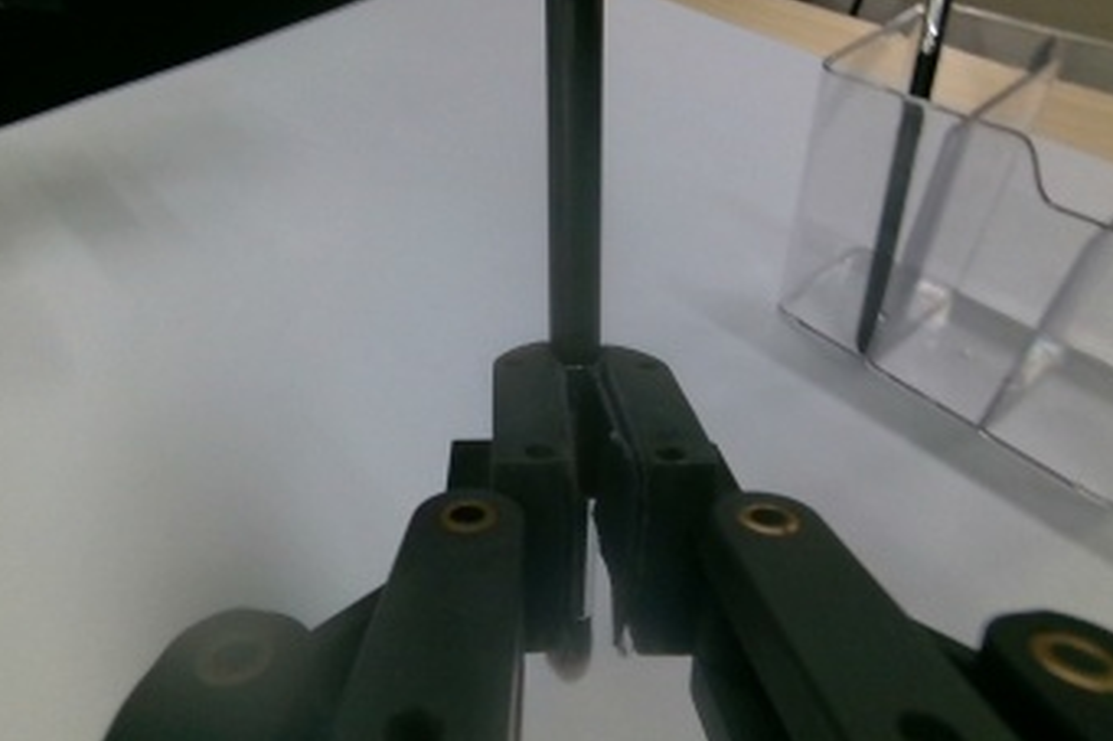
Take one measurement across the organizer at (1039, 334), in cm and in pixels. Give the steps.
Real size: about 12.0 cm
Edges: (978, 428), (1055, 34)
Size in pixels = sqrt((1055 - 978)^2 + (428 - 34)^2) = 401 px
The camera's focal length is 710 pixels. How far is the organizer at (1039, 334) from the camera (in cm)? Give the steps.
Distance = focal length * real size / size in pixels = 710 * 12.0 / 401 = 21.2 cm
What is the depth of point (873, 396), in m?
0.247
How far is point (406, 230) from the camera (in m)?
0.348
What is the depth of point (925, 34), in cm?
22.1
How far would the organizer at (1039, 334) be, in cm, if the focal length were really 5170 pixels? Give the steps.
Distance = focal length * real size / size in pixels = 5170 * 12.0 / 401 = 154.7 cm
